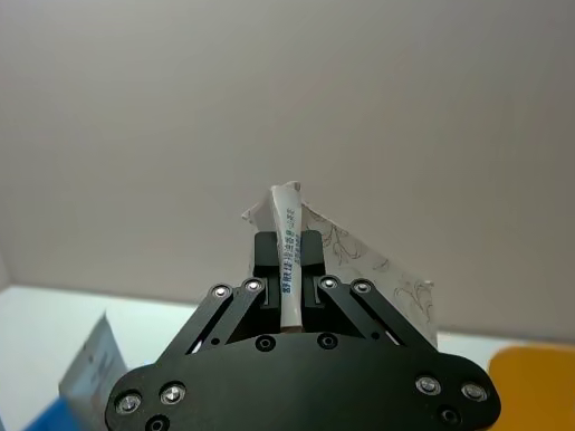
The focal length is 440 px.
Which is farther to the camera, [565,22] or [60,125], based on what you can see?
[60,125]

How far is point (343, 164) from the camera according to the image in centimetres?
50.1

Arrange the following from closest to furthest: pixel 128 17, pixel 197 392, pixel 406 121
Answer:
pixel 197 392, pixel 406 121, pixel 128 17

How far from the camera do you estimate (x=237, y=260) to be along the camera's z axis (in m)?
0.61

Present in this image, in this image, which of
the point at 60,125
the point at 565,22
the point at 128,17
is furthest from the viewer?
the point at 60,125

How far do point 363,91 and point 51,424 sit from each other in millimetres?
424

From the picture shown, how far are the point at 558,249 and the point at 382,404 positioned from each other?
0.43 meters

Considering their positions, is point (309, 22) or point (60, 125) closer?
point (309, 22)

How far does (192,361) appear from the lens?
0.368 feet

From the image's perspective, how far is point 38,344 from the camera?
2.069ft

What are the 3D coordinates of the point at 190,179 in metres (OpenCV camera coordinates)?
(-0.132, -0.050, 0.589)

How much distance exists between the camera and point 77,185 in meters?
0.67

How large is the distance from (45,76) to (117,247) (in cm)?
27.8

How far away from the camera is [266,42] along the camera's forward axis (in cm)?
48.6

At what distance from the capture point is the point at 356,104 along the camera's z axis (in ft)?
1.54

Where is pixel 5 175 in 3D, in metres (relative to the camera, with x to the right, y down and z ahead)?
(-0.487, -0.068, 0.730)

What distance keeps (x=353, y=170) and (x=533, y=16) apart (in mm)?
221

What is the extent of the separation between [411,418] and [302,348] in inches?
1.23

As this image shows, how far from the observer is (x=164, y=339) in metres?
0.60

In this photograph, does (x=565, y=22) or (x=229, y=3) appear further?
(x=229, y=3)

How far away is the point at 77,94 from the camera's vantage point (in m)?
0.60

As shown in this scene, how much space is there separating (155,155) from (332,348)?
20.75 inches

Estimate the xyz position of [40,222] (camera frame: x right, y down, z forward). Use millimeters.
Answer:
(-429, 13, 743)
